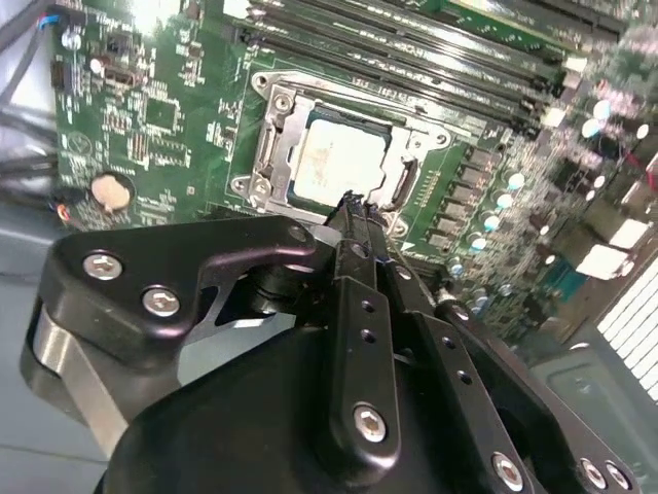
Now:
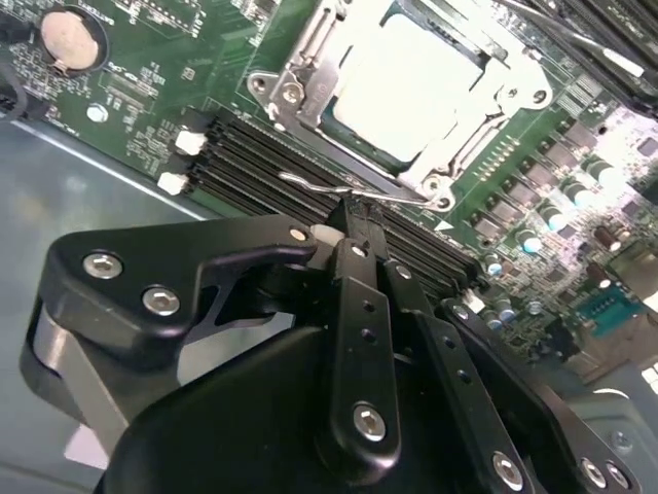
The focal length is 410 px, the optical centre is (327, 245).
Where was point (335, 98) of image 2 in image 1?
[293, 181]
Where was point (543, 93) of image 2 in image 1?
[443, 136]
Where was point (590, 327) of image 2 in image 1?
[558, 295]
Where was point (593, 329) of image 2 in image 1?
[561, 296]
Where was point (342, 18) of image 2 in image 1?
[281, 130]
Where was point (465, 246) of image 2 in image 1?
[429, 256]
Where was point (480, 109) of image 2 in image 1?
[398, 160]
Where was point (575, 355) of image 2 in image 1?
[545, 322]
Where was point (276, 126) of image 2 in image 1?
[258, 209]
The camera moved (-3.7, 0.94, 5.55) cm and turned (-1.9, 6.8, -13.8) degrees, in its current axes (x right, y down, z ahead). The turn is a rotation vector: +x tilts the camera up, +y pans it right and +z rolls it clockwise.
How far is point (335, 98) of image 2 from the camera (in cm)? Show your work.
Same point in image 1: (293, 181)
Lens distortion: small
Corrected for the turn = (293, 181) rotated by (1.9, -6.8, 13.8) degrees = (262, 154)
Disparity in x = 262 - 335 = -73 px
Pixels from centre = 262 - 327 = -65 px
Depth = (focal length · move right - pixels from centre · move ahead) / disparity = (410 · (-3.7) - (-65) · 5.55) / (-73) = (-1517 - (-360.75)) / (-73) = -1156.25 / (-73) = 15.8 cm
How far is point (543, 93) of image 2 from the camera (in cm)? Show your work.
Same point in image 1: (443, 136)
Lens distortion: small
Corrected for the turn = (443, 136) rotated by (1.9, -6.8, 13.8) degrees = (417, 149)
Disparity in x = 417 - 543 = -126 px
Pixels from centre = 417 - 327 = 90 px
Depth = (focal length · move right - pixels from centre · move ahead) / disparity = (410 · (-3.7) - 90 · 5.55) / (-126) = (-1517 - 499.5) / (-126) = -2016.5 / (-126) = 16.0 cm
